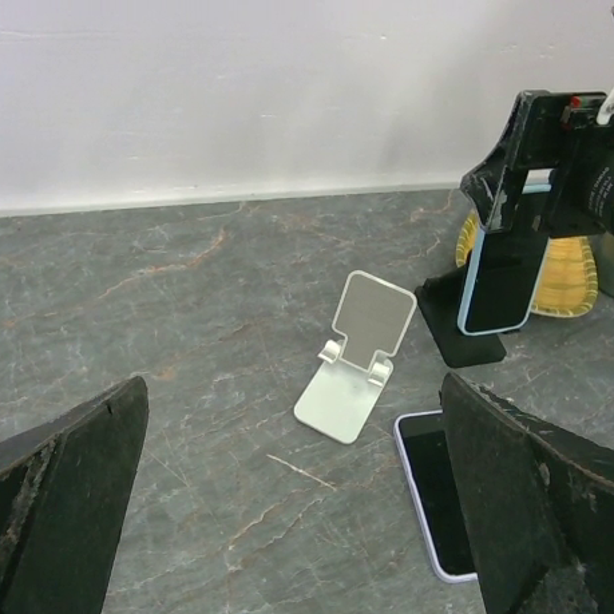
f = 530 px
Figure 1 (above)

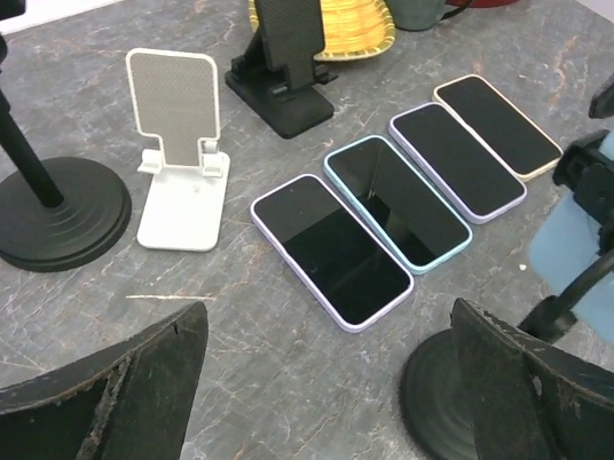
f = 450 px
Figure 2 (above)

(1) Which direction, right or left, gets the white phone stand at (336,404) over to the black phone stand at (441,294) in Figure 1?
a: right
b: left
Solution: a
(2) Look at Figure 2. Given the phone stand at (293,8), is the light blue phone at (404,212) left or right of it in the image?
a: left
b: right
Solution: b
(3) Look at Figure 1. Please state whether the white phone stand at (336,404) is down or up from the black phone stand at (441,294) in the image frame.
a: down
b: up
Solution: a
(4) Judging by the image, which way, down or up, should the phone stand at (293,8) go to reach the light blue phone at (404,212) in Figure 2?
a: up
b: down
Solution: b
